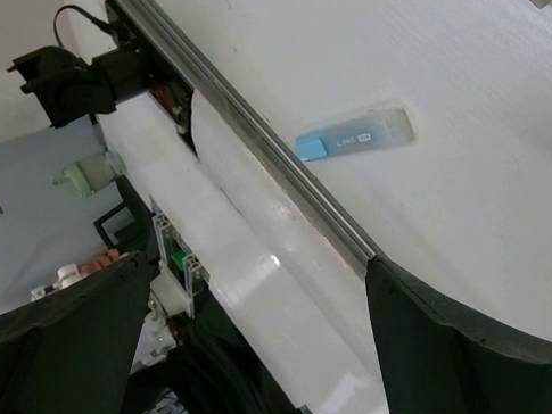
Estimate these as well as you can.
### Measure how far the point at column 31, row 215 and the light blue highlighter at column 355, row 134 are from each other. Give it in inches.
It's about 110.3 inches.

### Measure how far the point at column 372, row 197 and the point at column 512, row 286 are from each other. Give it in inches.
It's about 4.6 inches.

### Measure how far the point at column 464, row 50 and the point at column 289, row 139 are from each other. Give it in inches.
It's about 7.9 inches.

